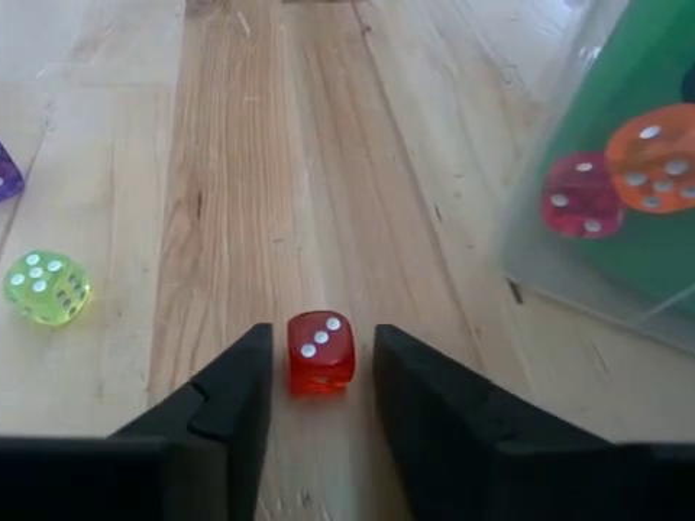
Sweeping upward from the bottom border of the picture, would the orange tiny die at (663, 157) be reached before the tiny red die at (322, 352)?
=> No
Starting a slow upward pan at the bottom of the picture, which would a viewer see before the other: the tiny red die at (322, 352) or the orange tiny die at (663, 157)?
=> The tiny red die
